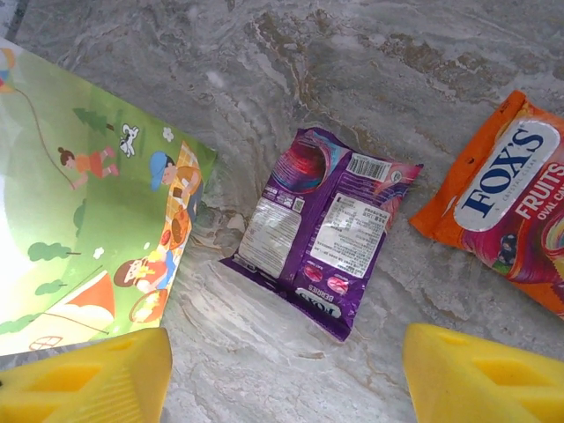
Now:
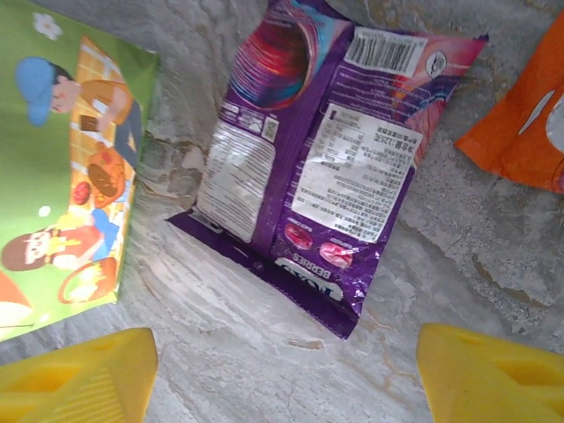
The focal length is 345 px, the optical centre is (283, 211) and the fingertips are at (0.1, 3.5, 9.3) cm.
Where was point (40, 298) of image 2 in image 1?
[120, 312]
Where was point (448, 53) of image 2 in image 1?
[402, 171]
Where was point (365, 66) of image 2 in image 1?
[357, 174]
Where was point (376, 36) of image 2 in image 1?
[364, 159]
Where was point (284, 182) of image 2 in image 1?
[306, 237]
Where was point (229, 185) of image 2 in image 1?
[266, 239]
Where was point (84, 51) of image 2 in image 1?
[182, 149]
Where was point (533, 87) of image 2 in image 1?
[447, 192]
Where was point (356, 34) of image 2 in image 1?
[353, 156]
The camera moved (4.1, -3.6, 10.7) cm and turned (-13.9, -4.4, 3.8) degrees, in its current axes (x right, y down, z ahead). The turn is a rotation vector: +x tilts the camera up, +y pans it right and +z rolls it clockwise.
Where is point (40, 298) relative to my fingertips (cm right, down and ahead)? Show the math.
In image 1: (120, 312)
Lens distortion: small
Without the rotation = (120, 312) rotated by (13.9, 4.4, -3.8) degrees = (161, 233)
Disparity in x = 161 - 40 = 121 px
Pixels from centre = 161 - 283 = -122 px
Depth = (focal length × move right - pixels from centre × move ahead) / disparity = (345 × 4.1 - (-122) × 10.7) / 121 = (1414.5 - (-1305.4)) / 121 = 2719.9 / 121 = 22.5 cm
Right of the camera ≈ -16.1 cm
Down from the camera ≈ 5.7 cm
From the fingertips = (right, down, depth) - fingertips = (-16.1, 5.7, 22.5) - (0.1, 3.5, 9.3) = (-16.2, 2.2, 13.2) cm
Between the fingers? no
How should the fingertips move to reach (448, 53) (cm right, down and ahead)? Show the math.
In image 1: (402, 171)
Lens distortion: small, but the point shifts too little to triangulate reliably
Estimated depth ≈ 15.2 cm
Right of the camera = (x - centre x) × depth / focal length = (448 - 283) × 15.2 / 345 = 7.3 cm
Down from the camera = (y - centre y) × depth / focal length = (53 - 211) × 15.2 / 345 = -7.0 cm
From the fingertips = (right, down, depth) - fingertips = (7.3, -7.0, 15.2) - (0.1, 3.5, 9.3) = (7.2, -10.5, 5.9) cm
Between the fingers? no
